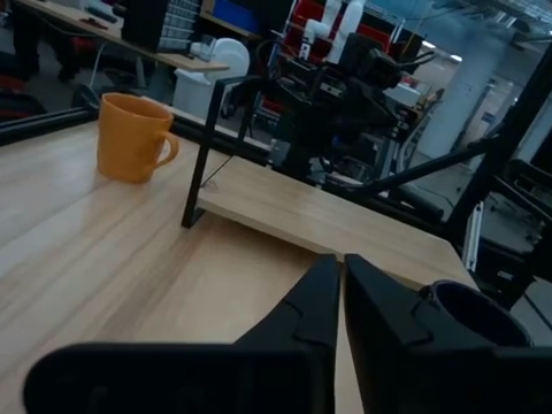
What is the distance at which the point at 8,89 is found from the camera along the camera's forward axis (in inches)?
104.17

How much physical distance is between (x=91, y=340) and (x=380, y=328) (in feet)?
0.89

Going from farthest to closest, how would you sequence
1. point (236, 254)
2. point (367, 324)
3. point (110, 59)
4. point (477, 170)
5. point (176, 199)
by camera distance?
1. point (110, 59)
2. point (477, 170)
3. point (176, 199)
4. point (236, 254)
5. point (367, 324)

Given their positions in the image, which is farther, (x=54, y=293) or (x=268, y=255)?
(x=268, y=255)

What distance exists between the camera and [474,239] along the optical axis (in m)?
0.69

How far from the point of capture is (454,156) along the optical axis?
70.3 centimetres

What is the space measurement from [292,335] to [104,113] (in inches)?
19.31

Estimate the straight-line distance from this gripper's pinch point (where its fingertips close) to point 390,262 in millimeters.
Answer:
391

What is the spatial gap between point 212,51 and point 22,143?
2290 millimetres

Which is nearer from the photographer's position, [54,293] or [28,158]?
[54,293]

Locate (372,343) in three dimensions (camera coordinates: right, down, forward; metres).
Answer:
(0.020, 0.029, 0.077)

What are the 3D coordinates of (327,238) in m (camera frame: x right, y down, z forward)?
(0.067, 0.040, 0.472)

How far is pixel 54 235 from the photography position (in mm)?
368

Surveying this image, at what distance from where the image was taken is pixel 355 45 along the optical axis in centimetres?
60.4

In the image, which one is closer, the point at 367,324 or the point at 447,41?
the point at 367,324

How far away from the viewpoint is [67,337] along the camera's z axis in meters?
0.28

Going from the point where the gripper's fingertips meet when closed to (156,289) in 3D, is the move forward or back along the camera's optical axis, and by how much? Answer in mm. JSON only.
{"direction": "forward", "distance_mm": 242}

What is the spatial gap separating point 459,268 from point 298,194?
272 mm

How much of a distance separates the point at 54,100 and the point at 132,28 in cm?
121.4

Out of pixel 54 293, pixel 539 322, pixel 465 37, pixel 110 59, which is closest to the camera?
pixel 54 293

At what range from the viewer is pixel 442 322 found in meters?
0.06

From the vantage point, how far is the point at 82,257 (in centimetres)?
35.4

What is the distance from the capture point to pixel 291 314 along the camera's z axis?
0.224 ft

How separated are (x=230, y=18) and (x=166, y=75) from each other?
1151 millimetres

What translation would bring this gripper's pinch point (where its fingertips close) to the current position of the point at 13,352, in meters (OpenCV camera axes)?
(-0.190, 0.075, 0.148)

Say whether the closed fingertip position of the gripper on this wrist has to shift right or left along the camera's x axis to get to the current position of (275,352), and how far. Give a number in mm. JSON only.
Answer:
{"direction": "left", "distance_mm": 21}

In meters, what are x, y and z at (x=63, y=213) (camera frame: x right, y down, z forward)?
(-0.216, 0.007, 0.401)
